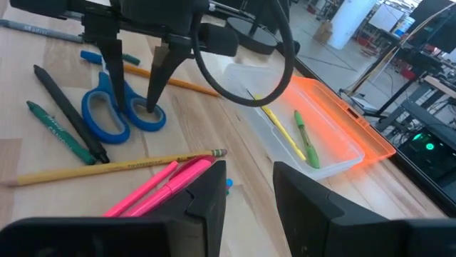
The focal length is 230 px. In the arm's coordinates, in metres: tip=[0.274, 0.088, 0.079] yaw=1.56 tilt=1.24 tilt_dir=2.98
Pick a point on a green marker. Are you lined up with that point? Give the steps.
Green marker: at (303, 135)
Going straight down, the gripper lands at: (184, 252)
Offset right in the picture ≈ 0.154 m
Offset up in the picture ≈ 0.188 m
Picture right, in the arm's axes = (cos(yaw), sin(yaw)) = (cos(1.56), sin(1.56)) = (0.011, 1.000)
Picture up, in the arm's axes = (-sin(yaw), cos(yaw)) = (-1.000, 0.011)
Move = offset right × picture right + offset up × picture up = 0.154 × (0.011, 1.000) + 0.188 × (-1.000, 0.011) = (-0.186, 0.156) m
Target = tip + move = (0.274, 0.088) + (-0.186, 0.156) = (0.088, 0.244) m
Distance to move = √((-0.186)² + 0.156²) = 0.243 m
Lined up (within 0.02 m)? 0.243 ≥ 0.02, so no
